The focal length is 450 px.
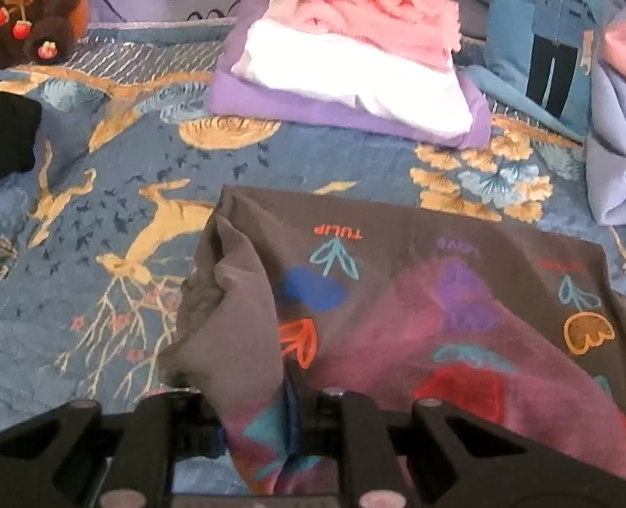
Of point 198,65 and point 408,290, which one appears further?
point 198,65

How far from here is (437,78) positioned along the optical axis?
360 mm

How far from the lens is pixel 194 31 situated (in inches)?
21.97

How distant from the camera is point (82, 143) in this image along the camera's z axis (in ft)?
1.440

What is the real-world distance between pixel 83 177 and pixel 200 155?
11.8 cm

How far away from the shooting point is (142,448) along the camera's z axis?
0.070 meters

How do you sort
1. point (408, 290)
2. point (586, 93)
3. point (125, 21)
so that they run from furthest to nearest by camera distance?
point (125, 21)
point (586, 93)
point (408, 290)

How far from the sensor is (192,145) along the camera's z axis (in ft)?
1.209

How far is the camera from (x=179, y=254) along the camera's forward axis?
0.947ft

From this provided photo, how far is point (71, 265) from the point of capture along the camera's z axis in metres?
0.283

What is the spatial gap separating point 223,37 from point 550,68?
424mm

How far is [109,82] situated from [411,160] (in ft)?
1.265

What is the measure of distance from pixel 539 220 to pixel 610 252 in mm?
80

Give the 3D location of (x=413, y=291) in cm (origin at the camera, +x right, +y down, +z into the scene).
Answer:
(5.2, 1.9, 22.7)

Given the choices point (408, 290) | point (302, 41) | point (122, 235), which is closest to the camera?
point (408, 290)

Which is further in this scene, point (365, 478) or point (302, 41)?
point (302, 41)

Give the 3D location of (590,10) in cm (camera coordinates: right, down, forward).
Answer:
(33.3, -27.8, 38.1)

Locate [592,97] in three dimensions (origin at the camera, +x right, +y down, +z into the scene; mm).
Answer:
(314, -170, 396)

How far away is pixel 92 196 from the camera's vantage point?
13.23 inches

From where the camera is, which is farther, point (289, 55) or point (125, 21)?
point (125, 21)

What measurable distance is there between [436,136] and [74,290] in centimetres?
32.0

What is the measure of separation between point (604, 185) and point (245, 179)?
0.335m

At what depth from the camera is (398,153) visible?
37.4 centimetres
